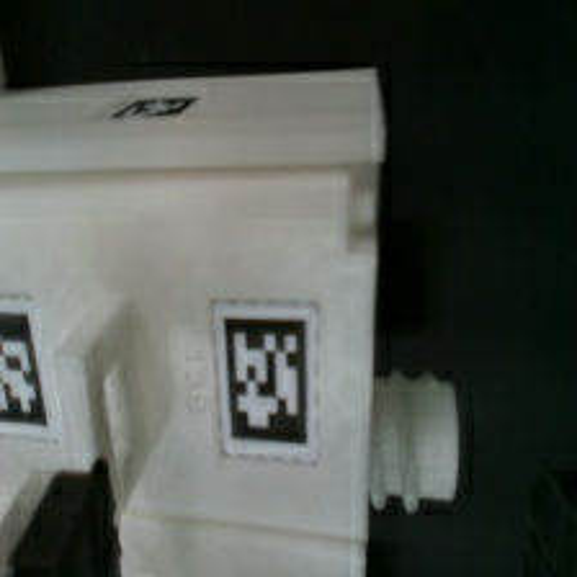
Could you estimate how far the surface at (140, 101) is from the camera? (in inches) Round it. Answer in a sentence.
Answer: Along the camera's viewing axis, the surface at (140, 101) is 5 inches out.
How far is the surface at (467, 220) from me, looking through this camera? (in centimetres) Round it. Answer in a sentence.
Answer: Measured from the camera, the surface at (467, 220) is 14 centimetres away.
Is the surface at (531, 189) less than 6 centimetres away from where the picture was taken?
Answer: no
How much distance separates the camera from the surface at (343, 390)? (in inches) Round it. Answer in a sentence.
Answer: Relative to the camera, the surface at (343, 390) sits at a depth of 4 inches.
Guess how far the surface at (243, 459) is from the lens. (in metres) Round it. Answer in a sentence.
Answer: In this image, the depth of the surface at (243, 459) is roughly 0.11 metres.
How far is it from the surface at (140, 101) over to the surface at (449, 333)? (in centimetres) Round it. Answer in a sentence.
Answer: As the crow flies, the surface at (140, 101) to the surface at (449, 333) is 12 centimetres.
